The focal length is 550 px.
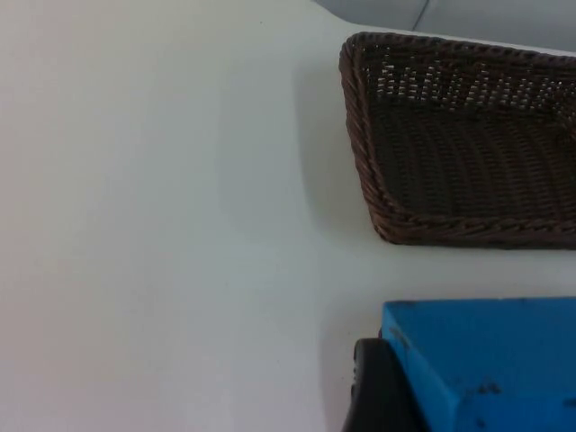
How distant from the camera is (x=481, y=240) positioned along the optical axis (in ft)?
1.30

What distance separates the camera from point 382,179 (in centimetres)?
38.6

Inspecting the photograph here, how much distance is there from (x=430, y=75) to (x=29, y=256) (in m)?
0.36

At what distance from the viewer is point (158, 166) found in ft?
1.44

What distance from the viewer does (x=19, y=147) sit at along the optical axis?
419mm

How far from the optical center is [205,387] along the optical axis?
363 millimetres

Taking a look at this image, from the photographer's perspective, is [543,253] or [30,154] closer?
[30,154]

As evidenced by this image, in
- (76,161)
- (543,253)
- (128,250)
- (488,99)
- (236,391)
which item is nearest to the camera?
(236,391)

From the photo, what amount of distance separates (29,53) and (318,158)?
25.6 centimetres

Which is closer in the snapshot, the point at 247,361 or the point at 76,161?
the point at 247,361

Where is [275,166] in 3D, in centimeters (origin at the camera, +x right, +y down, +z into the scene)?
(-1.3, -5.1, 46.4)

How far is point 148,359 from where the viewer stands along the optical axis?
364 mm

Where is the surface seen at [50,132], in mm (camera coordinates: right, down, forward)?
(-186, -73, 431)

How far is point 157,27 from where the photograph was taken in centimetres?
51.1

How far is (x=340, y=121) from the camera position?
0.51 m

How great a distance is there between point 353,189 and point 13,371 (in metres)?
0.28

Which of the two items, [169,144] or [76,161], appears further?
[169,144]

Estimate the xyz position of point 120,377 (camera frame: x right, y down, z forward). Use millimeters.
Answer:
(-109, 96, 354)

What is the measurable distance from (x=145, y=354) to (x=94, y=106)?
0.21 meters

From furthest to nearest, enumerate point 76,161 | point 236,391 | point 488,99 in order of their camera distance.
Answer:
1. point 488,99
2. point 76,161
3. point 236,391

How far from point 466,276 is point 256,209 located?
0.18 metres

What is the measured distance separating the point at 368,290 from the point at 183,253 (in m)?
0.14

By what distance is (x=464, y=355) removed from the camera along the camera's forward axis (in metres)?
0.09
